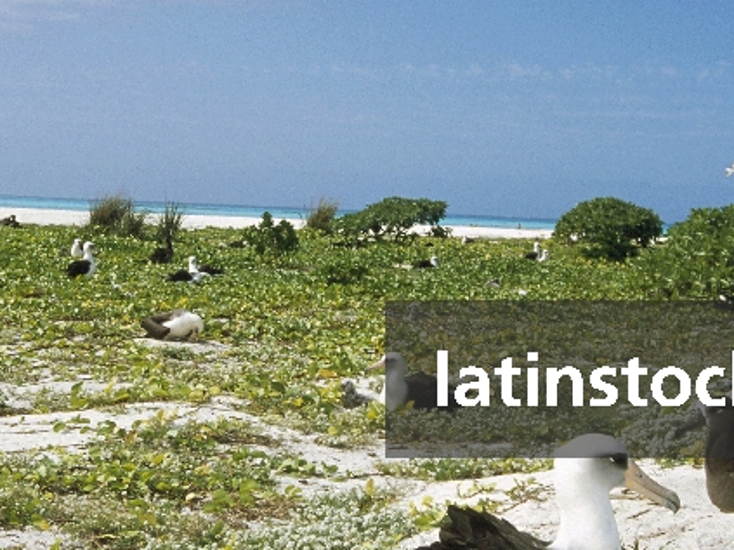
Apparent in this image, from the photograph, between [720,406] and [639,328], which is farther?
[639,328]

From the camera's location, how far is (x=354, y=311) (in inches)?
660

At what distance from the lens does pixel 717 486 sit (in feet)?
21.9

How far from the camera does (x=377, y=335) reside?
47.5 feet

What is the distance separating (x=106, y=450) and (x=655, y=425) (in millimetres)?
4145

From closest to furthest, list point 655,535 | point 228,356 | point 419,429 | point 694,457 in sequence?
point 655,535 → point 694,457 → point 419,429 → point 228,356

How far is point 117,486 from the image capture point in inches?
305

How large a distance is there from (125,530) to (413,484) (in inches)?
85.9

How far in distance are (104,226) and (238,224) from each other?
2710 cm

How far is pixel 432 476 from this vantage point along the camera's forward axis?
836 cm

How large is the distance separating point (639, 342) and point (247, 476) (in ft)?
21.4

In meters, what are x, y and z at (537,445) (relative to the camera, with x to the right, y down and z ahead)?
(1.35, 1.35, 9.50)

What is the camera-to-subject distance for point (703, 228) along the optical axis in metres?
16.9

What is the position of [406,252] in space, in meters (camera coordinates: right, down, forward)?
(0.86, -0.50, 25.33)

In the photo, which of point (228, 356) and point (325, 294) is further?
point (325, 294)

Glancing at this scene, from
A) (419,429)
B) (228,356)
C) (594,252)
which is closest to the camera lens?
(419,429)

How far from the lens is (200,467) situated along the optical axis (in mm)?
8309

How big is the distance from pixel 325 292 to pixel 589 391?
731 cm

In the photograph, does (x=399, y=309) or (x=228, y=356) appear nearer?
(x=228, y=356)

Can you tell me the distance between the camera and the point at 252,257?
2347cm

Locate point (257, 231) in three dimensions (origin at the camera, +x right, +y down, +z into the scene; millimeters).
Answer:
(-2302, -914, 24361)

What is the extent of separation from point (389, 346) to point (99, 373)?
3.34 m

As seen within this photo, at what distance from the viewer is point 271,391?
35.9 ft
